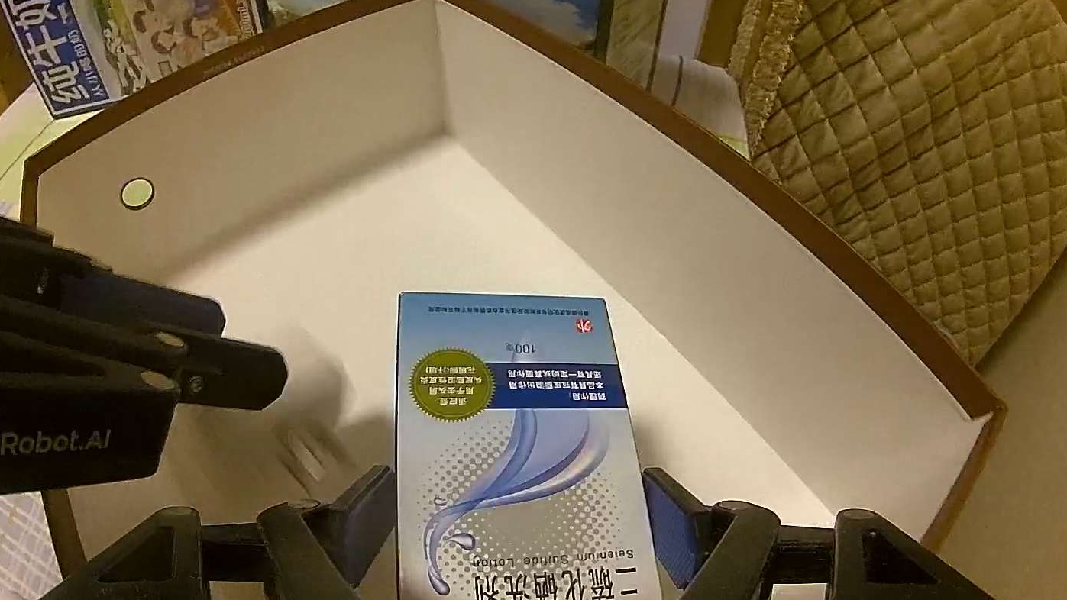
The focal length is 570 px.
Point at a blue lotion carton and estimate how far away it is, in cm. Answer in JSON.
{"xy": [522, 514], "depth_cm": 12.0}
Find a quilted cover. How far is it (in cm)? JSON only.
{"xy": [921, 98], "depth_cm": 33.9}
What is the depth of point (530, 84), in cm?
26.0
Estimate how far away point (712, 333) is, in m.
0.246
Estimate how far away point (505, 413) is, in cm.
13.3
